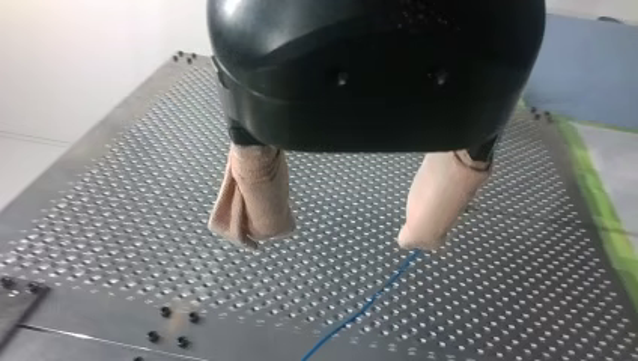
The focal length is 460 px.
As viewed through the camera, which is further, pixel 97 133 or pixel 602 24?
pixel 602 24

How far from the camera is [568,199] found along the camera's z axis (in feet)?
2.366

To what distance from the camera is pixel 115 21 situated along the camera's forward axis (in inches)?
58.21

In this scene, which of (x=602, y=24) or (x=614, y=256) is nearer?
(x=614, y=256)

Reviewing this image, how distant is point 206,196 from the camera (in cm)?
63.3

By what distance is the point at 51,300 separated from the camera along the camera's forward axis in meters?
0.472

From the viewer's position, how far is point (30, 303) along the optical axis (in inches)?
18.20

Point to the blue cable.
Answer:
[361,309]

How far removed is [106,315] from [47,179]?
262mm

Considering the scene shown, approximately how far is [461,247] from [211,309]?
328 millimetres

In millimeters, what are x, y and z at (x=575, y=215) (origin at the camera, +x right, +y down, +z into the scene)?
(375, 32, 686)

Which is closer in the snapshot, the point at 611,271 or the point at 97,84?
the point at 611,271

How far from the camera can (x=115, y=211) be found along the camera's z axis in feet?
1.933

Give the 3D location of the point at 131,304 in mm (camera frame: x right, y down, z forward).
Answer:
(-201, 115, 479)

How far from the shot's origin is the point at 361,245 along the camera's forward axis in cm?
58.7

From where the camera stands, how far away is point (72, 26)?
1.540 metres

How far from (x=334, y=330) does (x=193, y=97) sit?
0.571 metres

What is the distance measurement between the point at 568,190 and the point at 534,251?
0.190 m
